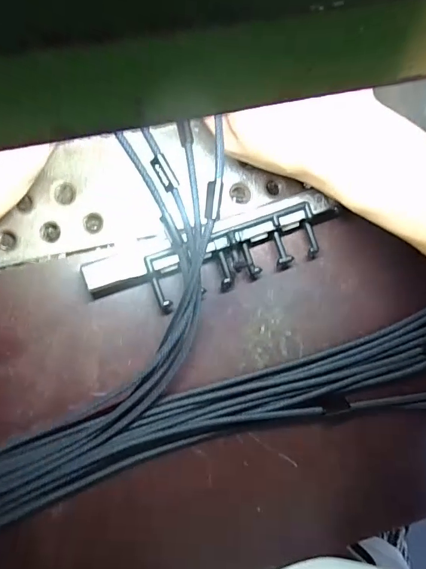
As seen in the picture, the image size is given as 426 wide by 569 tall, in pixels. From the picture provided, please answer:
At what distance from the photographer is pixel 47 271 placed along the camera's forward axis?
0.257 meters

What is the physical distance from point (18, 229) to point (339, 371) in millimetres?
220

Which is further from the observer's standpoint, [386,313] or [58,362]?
[386,313]

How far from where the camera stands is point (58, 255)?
260 mm

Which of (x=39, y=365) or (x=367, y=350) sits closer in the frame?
(x=39, y=365)

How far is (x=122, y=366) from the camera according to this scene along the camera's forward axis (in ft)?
0.862

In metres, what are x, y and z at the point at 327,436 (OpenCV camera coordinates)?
(0.076, 0.101, 0.282)

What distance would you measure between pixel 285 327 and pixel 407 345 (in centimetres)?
8.4

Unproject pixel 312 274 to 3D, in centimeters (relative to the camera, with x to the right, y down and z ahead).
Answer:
(6.6, -0.7, 28.2)

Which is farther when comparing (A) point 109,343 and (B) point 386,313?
(B) point 386,313

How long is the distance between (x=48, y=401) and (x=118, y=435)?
0.047 m

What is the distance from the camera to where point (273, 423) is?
0.274 m

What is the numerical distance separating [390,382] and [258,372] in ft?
0.293

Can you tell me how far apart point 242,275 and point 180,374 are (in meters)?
0.074

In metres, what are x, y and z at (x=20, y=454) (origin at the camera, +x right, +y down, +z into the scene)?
(-0.113, 0.100, 0.250)

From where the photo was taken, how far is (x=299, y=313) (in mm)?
280

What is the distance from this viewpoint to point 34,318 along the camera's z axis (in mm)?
255

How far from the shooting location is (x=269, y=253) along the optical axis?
27.6cm

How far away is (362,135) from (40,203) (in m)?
0.190

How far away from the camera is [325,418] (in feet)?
0.906

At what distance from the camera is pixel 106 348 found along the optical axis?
0.262 meters
